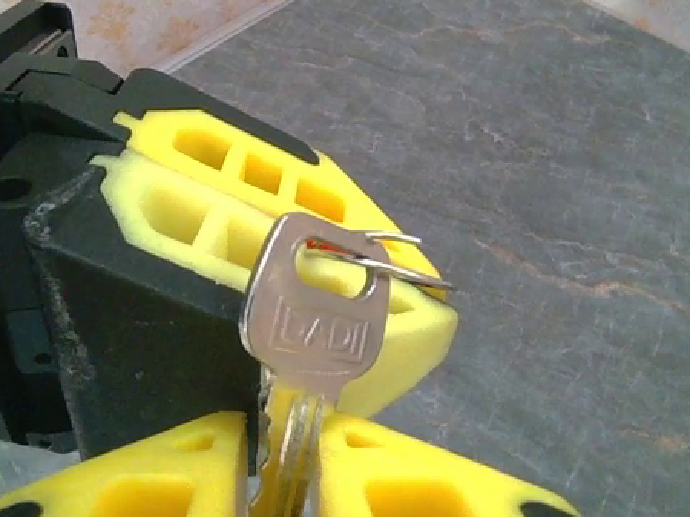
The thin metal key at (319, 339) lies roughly 2.4 cm from the fingertips.
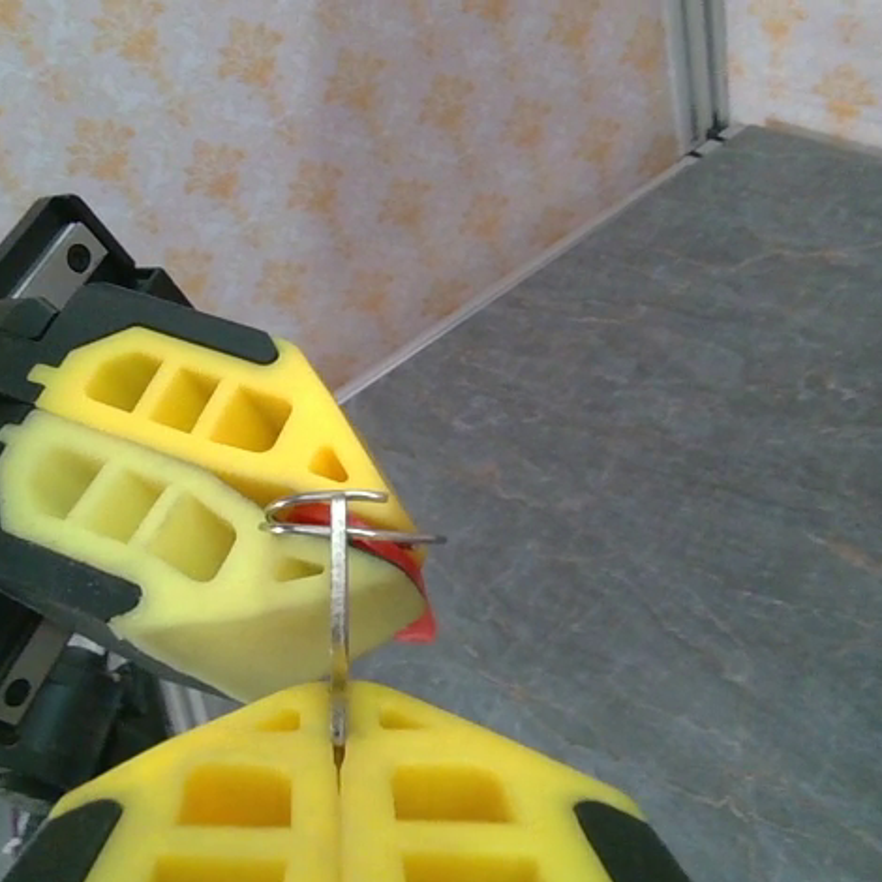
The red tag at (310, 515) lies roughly 2.7 cm from the fingertips.
